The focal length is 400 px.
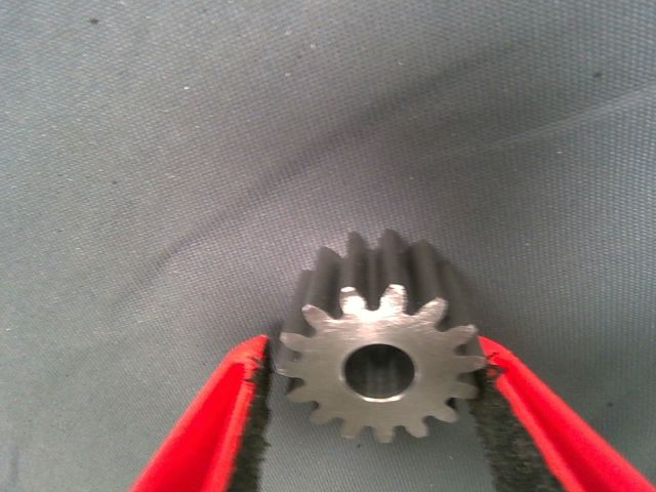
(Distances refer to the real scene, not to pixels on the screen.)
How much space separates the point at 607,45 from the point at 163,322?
0.119 meters

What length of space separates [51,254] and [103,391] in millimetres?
49

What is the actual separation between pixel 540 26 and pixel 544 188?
32mm

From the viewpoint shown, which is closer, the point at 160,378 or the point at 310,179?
the point at 310,179

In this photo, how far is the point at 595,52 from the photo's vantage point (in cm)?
7.3

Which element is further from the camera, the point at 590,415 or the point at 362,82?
the point at 590,415

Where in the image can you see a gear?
(380, 342)

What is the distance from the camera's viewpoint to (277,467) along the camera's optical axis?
13.7 centimetres

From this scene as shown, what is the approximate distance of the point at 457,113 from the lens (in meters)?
0.079

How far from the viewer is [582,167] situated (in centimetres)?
8.2

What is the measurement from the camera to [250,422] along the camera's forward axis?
2.92 inches

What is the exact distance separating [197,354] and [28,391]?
6.4 centimetres

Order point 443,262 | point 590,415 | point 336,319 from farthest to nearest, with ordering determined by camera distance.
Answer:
point 590,415 > point 443,262 > point 336,319

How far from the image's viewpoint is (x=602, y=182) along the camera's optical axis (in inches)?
3.29

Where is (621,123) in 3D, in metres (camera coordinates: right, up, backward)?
(0.058, 0.026, -0.078)

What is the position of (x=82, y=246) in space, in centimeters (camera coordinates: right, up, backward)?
(-6.3, 0.2, -9.9)

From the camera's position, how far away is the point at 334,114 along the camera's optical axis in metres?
0.080

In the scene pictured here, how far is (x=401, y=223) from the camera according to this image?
9.1cm
